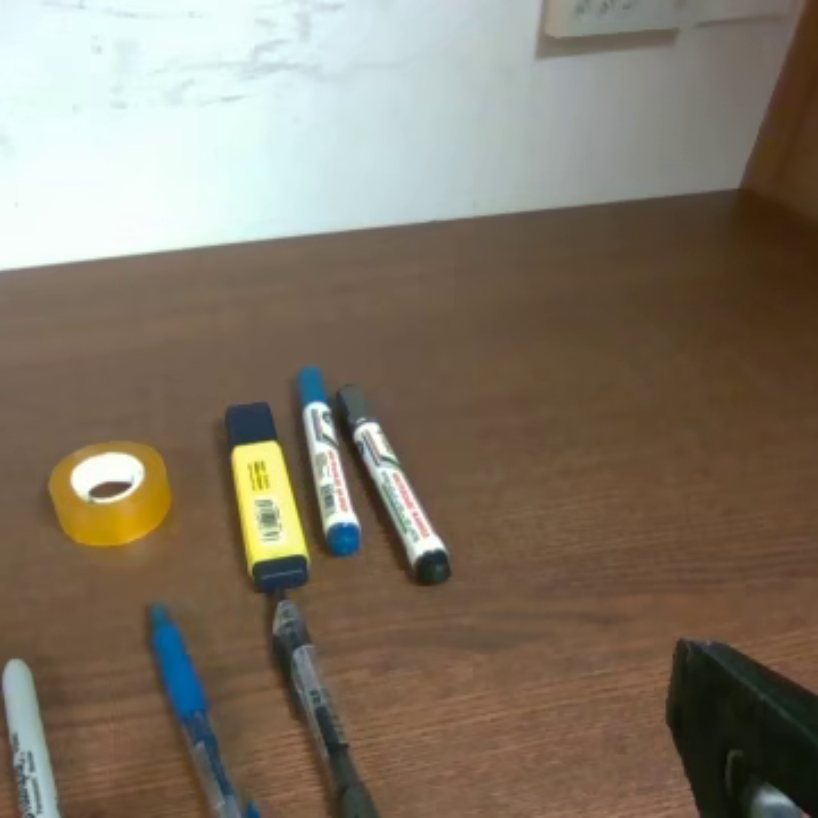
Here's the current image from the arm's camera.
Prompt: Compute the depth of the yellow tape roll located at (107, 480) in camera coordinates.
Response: roughly 35 centimeters

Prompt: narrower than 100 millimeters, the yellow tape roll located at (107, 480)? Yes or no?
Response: yes

